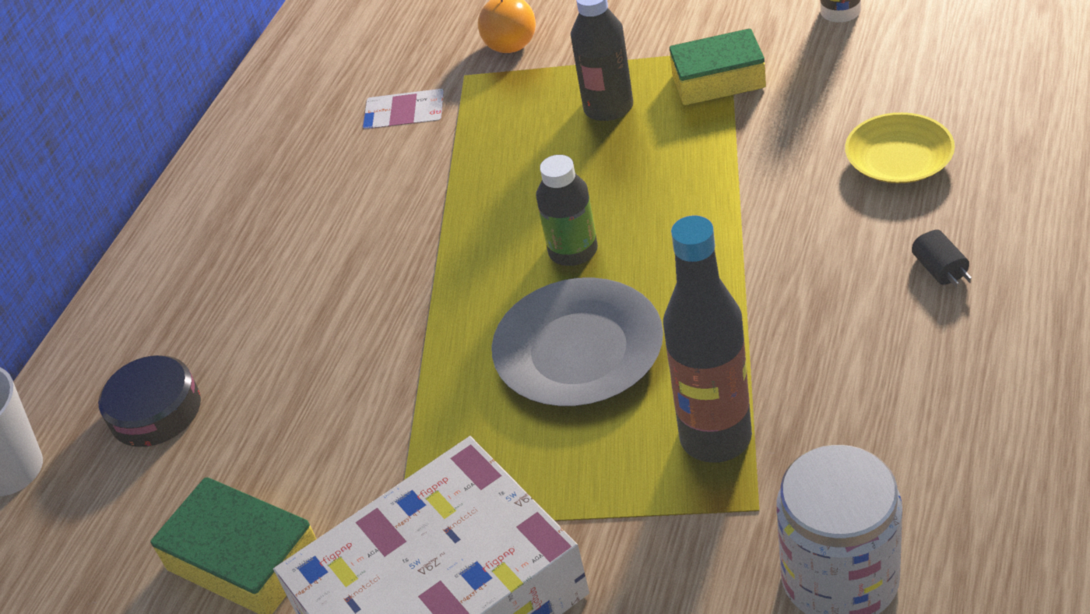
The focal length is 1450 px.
Q1. What's the end-to-end length of the sponge at pixel (718, 66) (meters)?
A1. approx. 0.09 meters

Q2. teleop here, will the can fit between the pads at 0.13 meters open? Write 1 for yes and 0 for no.
A2. 1

Q3. How far are the can at pixel (149, 400) and the sponge at pixel (718, 66) from each other (meters)?
A3. approx. 0.65 meters

Q4. Which is nearer to us in this shot, the charger or the sponge at pixel (718, 66)?
A4. the charger

